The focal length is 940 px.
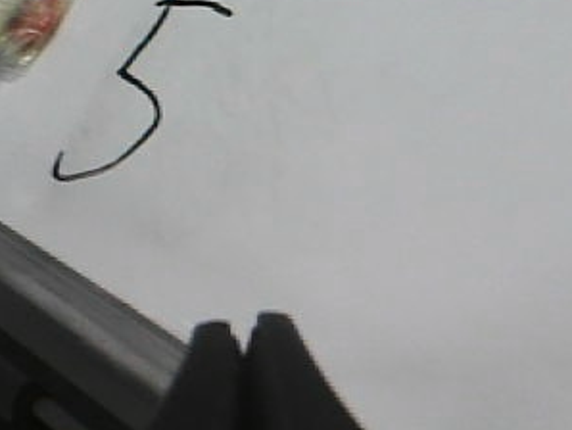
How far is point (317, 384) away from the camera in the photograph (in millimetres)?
97

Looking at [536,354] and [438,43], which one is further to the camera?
[438,43]

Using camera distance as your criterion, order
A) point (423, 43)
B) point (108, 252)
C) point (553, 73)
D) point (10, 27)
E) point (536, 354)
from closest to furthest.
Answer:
point (536, 354) → point (553, 73) → point (423, 43) → point (108, 252) → point (10, 27)

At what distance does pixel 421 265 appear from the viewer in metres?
0.30

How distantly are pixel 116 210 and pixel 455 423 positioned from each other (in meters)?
0.15

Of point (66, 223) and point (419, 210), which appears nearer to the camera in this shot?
point (419, 210)

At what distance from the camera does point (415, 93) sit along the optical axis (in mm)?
317

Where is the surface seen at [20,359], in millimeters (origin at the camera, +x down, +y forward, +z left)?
(66, 433, 122)

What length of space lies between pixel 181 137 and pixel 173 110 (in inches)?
0.51

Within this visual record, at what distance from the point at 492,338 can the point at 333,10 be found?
5.32 inches

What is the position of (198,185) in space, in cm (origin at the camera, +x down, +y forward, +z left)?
(-1.1, 34.6, 3.2)

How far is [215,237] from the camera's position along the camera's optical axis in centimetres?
33.4

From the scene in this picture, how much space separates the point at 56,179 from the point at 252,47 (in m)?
0.10

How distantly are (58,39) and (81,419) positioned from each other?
0.558 feet

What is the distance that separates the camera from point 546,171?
287 millimetres

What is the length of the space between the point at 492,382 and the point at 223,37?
0.17 metres

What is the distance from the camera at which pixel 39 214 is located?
37.5 centimetres

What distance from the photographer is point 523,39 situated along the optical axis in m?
0.30

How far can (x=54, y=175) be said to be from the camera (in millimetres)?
378

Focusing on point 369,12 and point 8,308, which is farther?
point 8,308

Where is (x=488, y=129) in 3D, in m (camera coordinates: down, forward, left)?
(-0.027, 0.300, -0.064)

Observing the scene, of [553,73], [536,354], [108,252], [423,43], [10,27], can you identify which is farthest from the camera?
[10,27]

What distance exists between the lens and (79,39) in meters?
0.40
